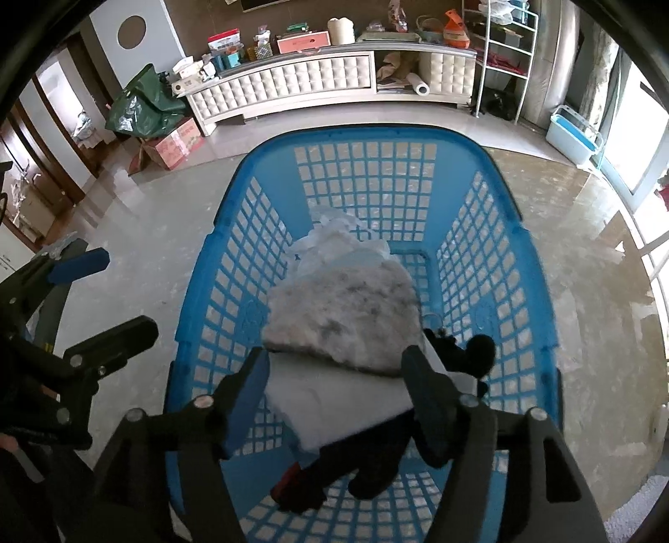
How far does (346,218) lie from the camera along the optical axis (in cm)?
22.6

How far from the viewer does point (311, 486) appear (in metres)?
0.10

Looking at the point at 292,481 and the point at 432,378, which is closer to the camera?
the point at 432,378

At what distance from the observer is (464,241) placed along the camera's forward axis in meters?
0.19

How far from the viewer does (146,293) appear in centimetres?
29.1

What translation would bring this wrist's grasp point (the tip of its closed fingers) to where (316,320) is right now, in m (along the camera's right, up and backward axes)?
(-0.012, 0.019, -0.001)

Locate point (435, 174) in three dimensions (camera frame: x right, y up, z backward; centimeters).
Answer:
(8.2, 9.3, -18.8)

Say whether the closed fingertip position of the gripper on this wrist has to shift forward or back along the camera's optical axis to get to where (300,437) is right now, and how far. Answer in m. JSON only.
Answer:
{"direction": "back", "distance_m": 0.028}

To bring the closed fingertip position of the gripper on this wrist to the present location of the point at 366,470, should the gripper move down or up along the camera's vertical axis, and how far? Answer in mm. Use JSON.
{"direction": "down", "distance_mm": 69}

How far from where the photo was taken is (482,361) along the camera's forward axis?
12.7 cm

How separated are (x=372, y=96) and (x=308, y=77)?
0.38 meters

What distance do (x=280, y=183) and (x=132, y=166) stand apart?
7.001ft

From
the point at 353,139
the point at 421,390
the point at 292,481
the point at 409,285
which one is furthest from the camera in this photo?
the point at 353,139

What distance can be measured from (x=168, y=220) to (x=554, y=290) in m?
0.56

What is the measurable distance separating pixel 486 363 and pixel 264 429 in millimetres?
147

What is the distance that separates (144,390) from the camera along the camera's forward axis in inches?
8.94

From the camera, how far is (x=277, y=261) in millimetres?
199

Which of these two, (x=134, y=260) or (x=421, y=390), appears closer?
(x=421, y=390)

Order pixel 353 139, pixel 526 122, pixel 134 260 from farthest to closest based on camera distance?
pixel 526 122 > pixel 134 260 > pixel 353 139

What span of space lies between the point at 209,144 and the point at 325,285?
1613mm

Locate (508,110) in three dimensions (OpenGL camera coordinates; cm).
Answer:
(106.2, 109.4, -103.4)

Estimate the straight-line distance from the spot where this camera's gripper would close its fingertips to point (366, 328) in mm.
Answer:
20

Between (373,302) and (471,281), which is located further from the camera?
(471,281)

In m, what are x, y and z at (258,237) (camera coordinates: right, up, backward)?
(-0.056, 0.035, -0.175)

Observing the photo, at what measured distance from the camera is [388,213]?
0.23 metres

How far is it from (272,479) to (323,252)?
0.17 metres

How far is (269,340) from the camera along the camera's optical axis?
12.5cm
